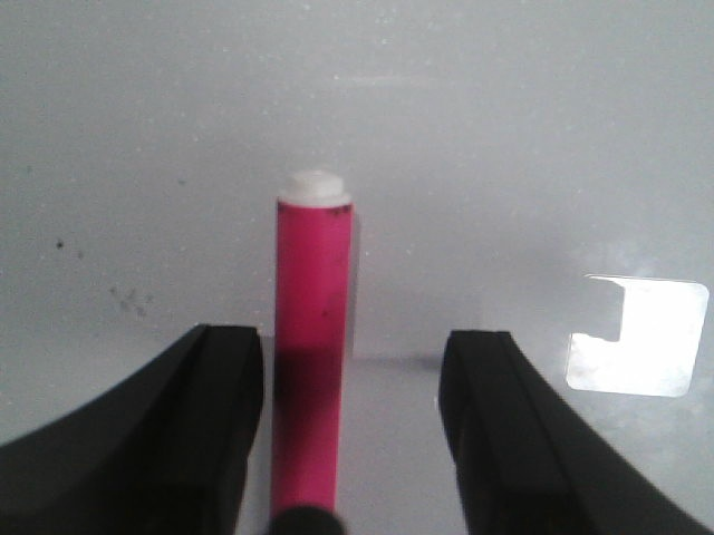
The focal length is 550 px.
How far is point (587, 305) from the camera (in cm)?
11.7
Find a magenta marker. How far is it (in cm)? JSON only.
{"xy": [316, 205], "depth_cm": 11.0}
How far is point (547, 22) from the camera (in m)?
0.105
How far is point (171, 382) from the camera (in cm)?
8.9
